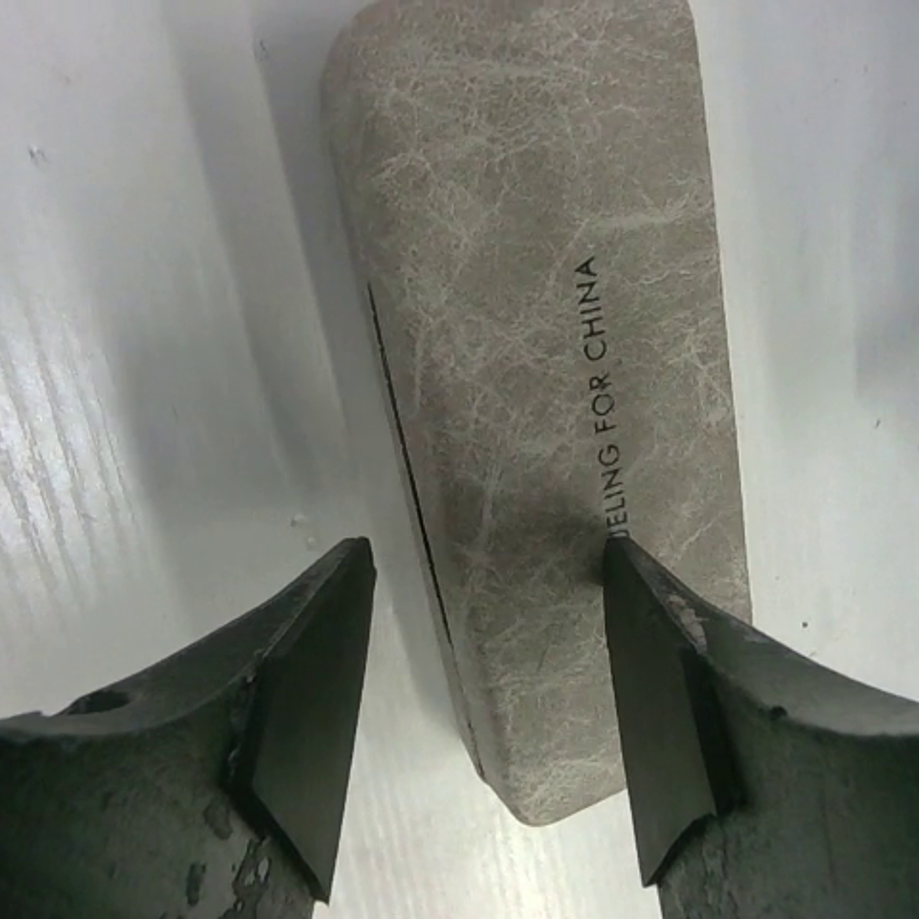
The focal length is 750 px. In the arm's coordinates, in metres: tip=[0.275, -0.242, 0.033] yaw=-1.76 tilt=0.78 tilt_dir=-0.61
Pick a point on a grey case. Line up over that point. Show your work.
Grey case: pixel (519, 154)
Where the gripper would land: (484, 554)
Error right in the picture ≈ 0.001 m
Error up in the picture ≈ 0.074 m
Picture right, in the arm's axes = (cos(yaw), sin(yaw)) = (cos(-1.76), sin(-1.76)) = (-0.188, -0.982)
Picture up, in the arm's axes = (-sin(yaw), cos(yaw)) = (0.982, -0.188)
Move = error right × picture right + error up × picture up = 0.001 × (-0.188, -0.982) + 0.074 × (0.982, -0.188) = (0.072, -0.015) m
Goal = tip + move = (0.275, -0.242) + (0.072, -0.015) = (0.347, -0.257) m
Distance to move = √(0.072² + (-0.015)²) = 0.074 m
Already lined up (within 0.02 m)? 0.074 ≥ 0.02, so no
